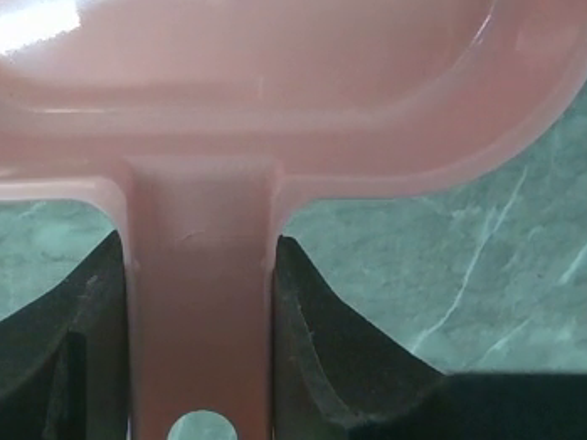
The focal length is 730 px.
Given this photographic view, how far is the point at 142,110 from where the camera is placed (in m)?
0.142

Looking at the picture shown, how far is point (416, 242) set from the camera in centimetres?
33.9

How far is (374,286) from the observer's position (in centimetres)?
34.1

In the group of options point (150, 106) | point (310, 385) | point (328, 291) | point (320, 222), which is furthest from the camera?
point (320, 222)

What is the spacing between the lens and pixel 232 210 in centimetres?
12.4

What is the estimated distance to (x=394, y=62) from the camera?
5.82 inches

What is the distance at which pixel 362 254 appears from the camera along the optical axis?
0.337m

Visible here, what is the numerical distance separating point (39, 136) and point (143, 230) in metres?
0.030

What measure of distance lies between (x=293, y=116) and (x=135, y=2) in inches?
1.52

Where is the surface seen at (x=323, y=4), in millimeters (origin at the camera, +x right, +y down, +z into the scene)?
(6, -43, 142)

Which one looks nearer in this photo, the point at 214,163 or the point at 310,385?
the point at 310,385

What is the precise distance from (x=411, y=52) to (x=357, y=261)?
0.197 metres

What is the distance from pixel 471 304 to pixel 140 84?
246 millimetres

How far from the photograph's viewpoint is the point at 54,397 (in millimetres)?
75

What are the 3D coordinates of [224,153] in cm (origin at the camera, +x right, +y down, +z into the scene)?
(-1.2, -1.2, 12.7)

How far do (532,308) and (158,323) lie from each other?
267 millimetres

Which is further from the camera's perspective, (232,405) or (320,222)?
(320,222)

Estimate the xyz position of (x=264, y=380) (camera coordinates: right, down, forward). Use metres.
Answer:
(-0.005, 0.027, 0.128)

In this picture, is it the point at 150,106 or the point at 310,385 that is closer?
the point at 310,385

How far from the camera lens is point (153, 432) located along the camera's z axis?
12.7 centimetres

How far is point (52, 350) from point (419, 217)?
267 mm

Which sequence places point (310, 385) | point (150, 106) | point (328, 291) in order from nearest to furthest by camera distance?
point (310, 385)
point (328, 291)
point (150, 106)

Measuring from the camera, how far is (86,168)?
12.1 centimetres
